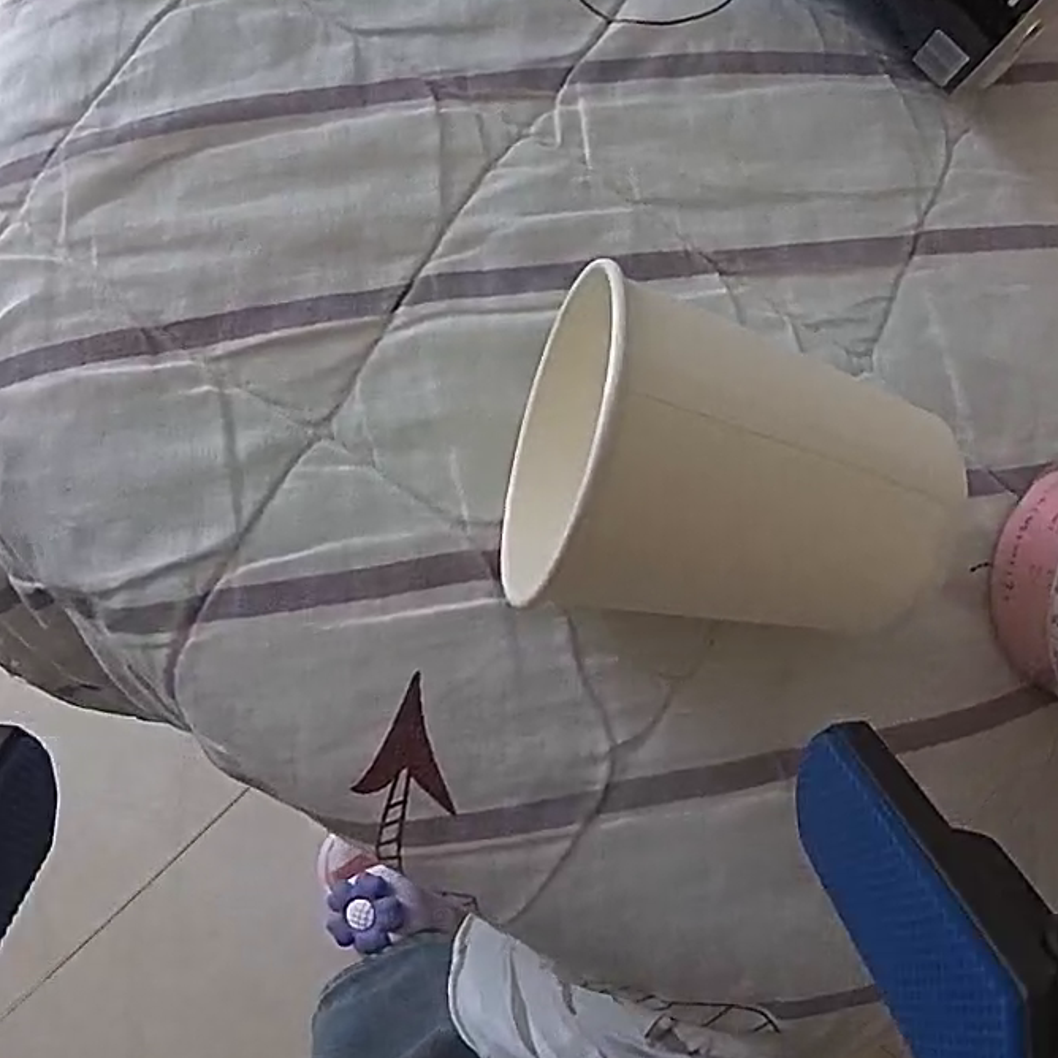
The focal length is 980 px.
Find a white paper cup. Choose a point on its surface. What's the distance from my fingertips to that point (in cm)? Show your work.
Where the fingertips would meet: pixel (415, 715), depth ≈ 13.1 cm
White paper cup: pixel (691, 466), depth ≈ 16.8 cm
Ahead = object depth - fingertip depth = 16.8 - 13.1 = 3.7 cm
Right of the fingertips ≈ 4.9 cm
Down from the fingertips ≈ -3.4 cm
Total distance = sqrt(ahead^2 + right^2 + down^2) = sqrt(3.7^2 + 4.9^2 + (-3.4)^2) = 7.0 cm
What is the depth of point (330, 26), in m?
0.256
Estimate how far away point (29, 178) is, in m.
0.250
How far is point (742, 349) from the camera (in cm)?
17.7
